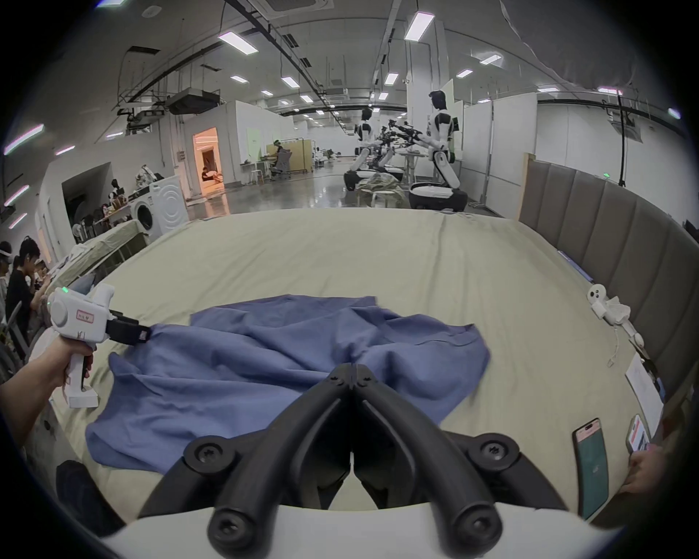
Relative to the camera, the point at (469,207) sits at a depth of 2.759 m.
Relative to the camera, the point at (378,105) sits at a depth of 6.010 m.
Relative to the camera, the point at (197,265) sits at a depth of 0.506 m.
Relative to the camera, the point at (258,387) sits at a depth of 0.207 m.
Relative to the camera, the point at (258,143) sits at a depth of 6.239 m.
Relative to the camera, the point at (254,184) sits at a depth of 5.951 m.
